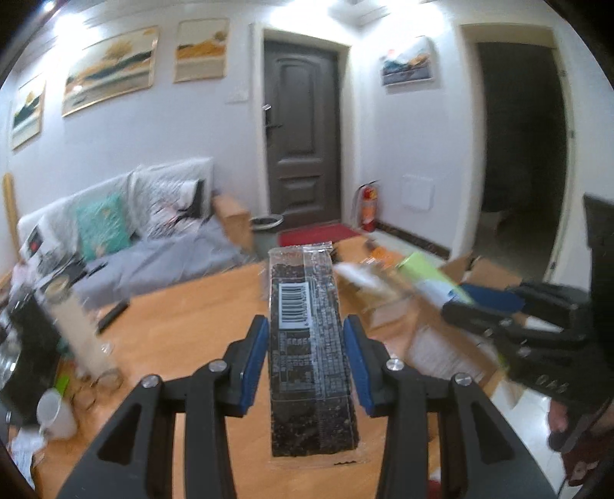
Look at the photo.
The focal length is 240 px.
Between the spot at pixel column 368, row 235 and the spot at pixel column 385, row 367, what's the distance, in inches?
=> Approximately 86.8in.
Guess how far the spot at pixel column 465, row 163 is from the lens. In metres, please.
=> Approximately 1.299m.
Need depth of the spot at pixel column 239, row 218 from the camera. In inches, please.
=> Approximately 42.2in.
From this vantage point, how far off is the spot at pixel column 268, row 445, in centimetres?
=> Approximately 23.4cm.
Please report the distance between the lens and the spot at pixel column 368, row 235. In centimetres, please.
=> Approximately 218.8cm.
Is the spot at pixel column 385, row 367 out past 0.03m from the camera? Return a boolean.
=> True
